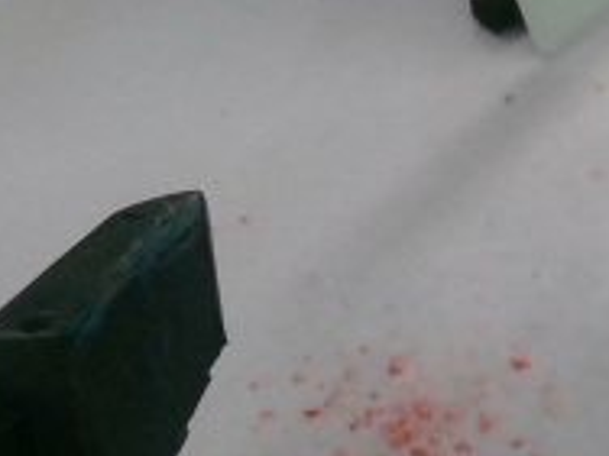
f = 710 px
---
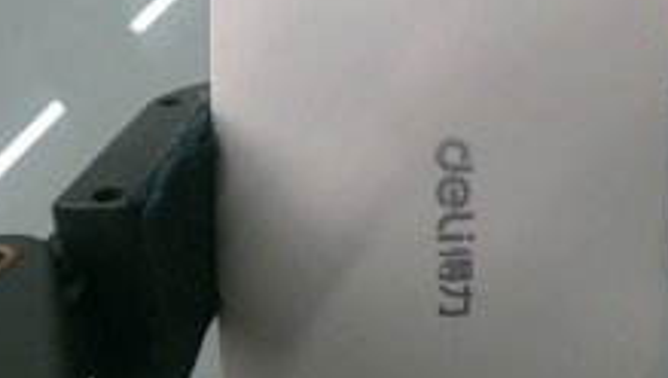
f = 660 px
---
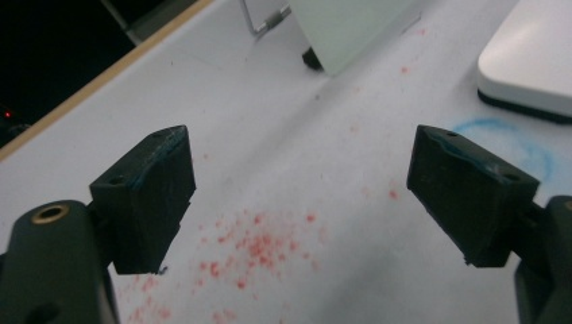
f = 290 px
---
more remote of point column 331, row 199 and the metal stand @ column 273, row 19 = metal stand @ column 273, row 19
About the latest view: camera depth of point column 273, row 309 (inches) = 5.6
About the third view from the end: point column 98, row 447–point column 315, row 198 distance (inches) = 6.2
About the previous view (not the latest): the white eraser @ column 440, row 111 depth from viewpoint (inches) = 3.8
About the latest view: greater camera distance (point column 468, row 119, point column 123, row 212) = point column 468, row 119
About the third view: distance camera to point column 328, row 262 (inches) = 5.8
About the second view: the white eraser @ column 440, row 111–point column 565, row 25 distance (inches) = 0.9
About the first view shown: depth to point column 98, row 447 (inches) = 3.0
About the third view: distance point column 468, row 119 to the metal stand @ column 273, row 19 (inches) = 8.5
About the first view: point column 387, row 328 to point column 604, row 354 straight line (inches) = 2.3
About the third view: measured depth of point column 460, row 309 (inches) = 4.6
